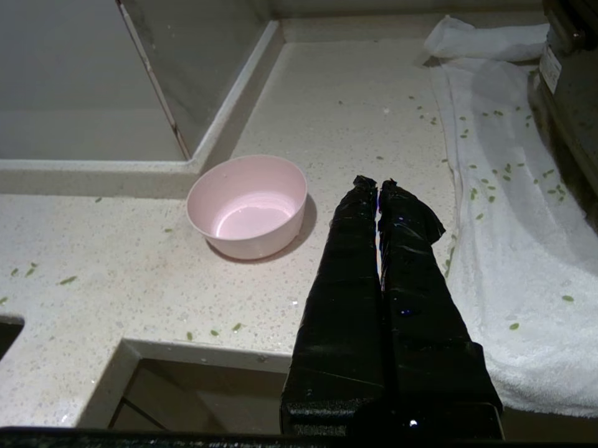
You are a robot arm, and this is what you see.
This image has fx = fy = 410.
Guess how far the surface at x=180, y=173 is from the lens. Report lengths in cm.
44.6 cm
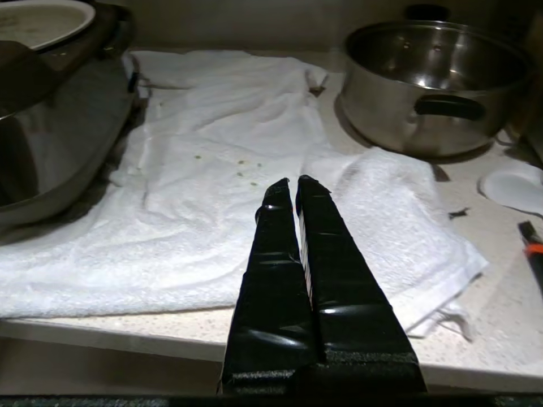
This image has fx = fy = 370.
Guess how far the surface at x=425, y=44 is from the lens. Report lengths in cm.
58.6 cm
